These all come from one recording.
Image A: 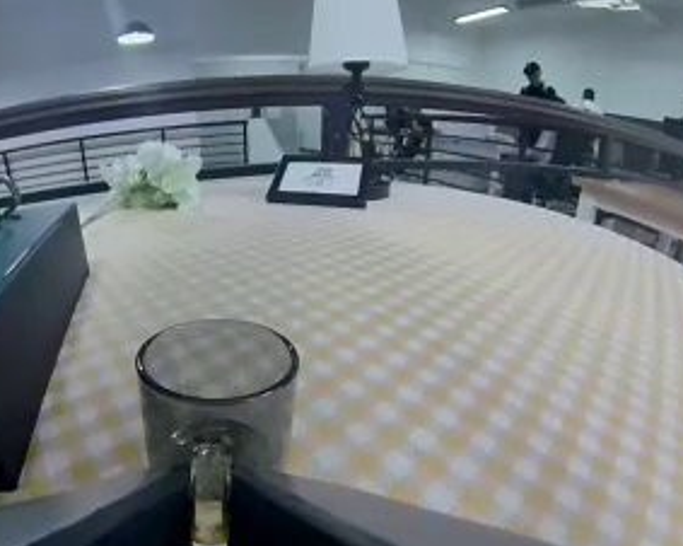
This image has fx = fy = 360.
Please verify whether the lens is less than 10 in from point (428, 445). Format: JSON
{"result": true}
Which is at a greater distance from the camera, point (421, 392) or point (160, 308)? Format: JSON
{"result": "point (160, 308)"}
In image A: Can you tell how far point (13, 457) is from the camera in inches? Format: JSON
{"result_in": 3.4}
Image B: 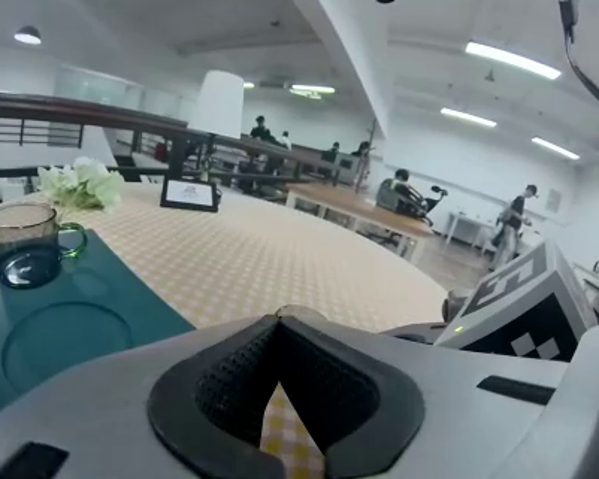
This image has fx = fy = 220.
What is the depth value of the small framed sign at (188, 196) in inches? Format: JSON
{"result_in": 20.7}
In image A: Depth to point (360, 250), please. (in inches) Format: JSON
{"result_in": 14.3}
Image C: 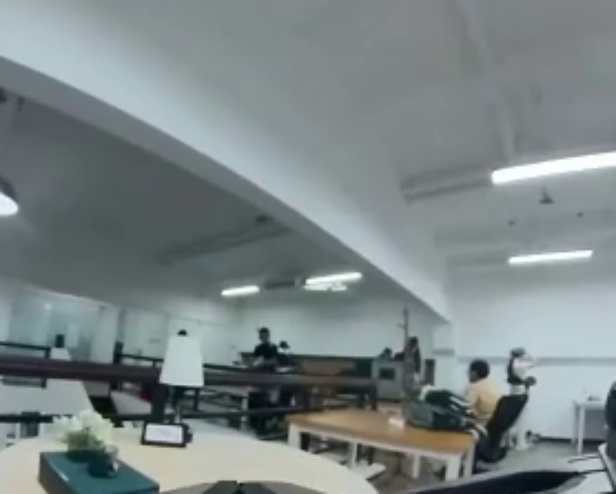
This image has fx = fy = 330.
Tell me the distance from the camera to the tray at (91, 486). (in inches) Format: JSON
{"result_in": 14.1}
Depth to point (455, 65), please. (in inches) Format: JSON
{"result_in": 112.8}
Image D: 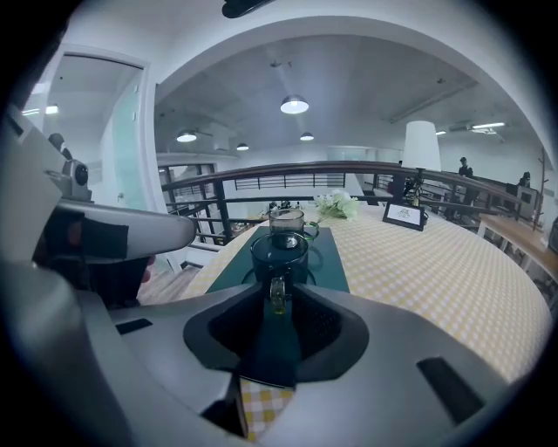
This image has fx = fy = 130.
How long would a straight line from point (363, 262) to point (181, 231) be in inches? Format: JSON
{"result_in": 11.5}
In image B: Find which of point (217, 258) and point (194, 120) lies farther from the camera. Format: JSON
{"result": "point (194, 120)"}
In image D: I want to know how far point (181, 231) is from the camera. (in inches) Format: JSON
{"result_in": 3.0}
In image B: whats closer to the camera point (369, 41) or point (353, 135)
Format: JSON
{"result": "point (369, 41)"}
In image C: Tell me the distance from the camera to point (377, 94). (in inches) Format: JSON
{"result_in": 127.3}
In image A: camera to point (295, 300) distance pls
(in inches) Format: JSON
{"result_in": 9.9}
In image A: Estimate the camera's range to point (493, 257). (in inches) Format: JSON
{"result_in": 14.6}
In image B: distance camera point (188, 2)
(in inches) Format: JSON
{"result_in": 78.5}
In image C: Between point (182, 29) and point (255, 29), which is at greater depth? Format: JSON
{"result": "point (255, 29)"}
